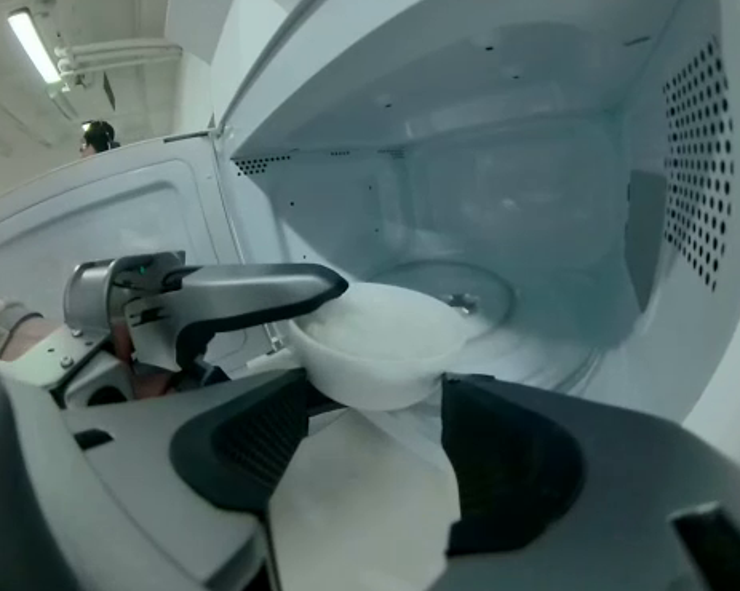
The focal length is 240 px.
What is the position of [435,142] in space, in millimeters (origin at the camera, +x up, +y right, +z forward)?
(210, 92, 286)

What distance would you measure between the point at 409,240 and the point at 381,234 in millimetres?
51

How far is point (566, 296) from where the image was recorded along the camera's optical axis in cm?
20.2

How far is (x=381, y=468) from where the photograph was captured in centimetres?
14.8

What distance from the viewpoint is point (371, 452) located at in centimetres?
16.0

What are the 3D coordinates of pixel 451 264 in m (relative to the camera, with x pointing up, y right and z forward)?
(0.040, 0.109, 0.309)

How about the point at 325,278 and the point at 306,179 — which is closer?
the point at 325,278

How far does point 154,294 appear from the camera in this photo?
0.289 feet

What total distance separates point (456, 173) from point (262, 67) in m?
0.272

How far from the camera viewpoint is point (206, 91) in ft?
2.399

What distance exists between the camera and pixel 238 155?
172 mm

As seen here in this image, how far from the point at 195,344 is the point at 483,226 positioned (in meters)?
0.322

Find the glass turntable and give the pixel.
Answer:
[465,286]

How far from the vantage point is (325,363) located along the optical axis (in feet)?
0.371

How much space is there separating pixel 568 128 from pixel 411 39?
242 mm

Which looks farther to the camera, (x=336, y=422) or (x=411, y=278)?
(x=411, y=278)

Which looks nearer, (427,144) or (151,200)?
(151,200)

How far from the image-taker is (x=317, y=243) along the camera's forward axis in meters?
0.278
